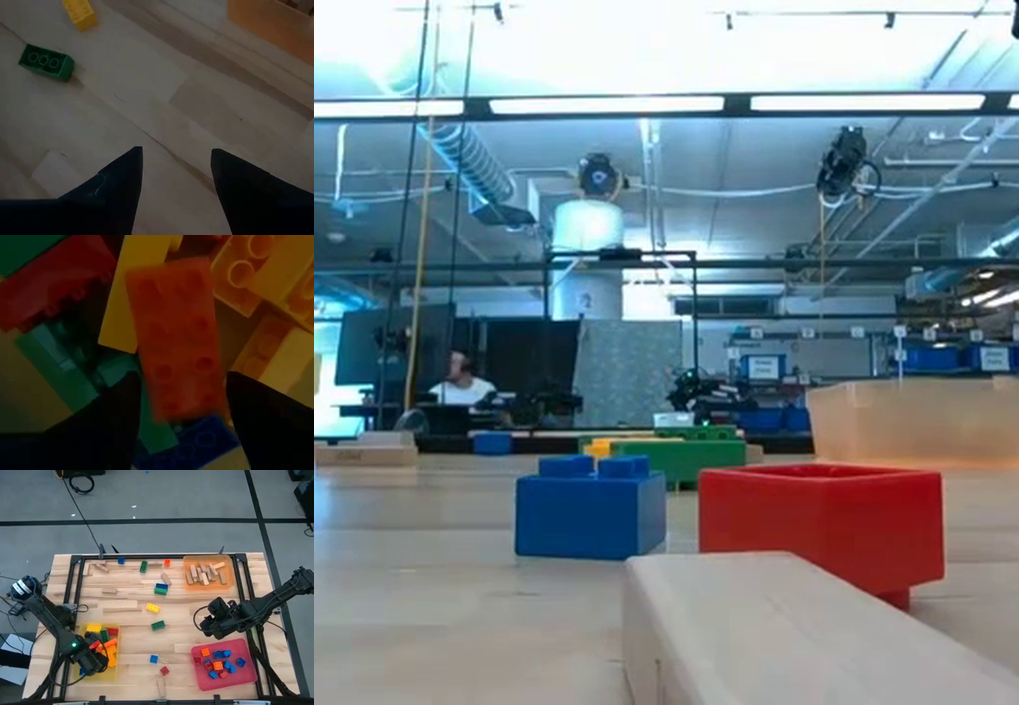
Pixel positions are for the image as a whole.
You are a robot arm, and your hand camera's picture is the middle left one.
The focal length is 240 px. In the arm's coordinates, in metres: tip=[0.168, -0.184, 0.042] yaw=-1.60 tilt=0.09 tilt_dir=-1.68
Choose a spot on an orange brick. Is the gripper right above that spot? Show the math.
Orange brick: pixel (175, 344)
Going straight down, the gripper lands at: (185, 380)
Error right in the picture ≈ -0.006 m
Error up in the picture ≈ 0.022 m
Picture right, in the arm's axes = (cos(yaw), sin(yaw)) = (cos(-1.60), sin(-1.60)) = (-0.029, -1.000)
Picture up, in the arm's axes = (-sin(yaw), cos(yaw)) = (1.000, -0.029)
Move = error right · picture right + error up · picture up = -0.006 · (-0.029, -1.000) + 0.022 · (1.000, -0.029) = (0.022, 0.005) m
New position = tip + move = (0.168, -0.184) + (0.022, 0.005) = (0.190, -0.179) m
Length of the move = √(0.022² + 0.005²) = 0.023 m
Lined up (within 0.02 m)? 0.023 ≥ 0.02, so no
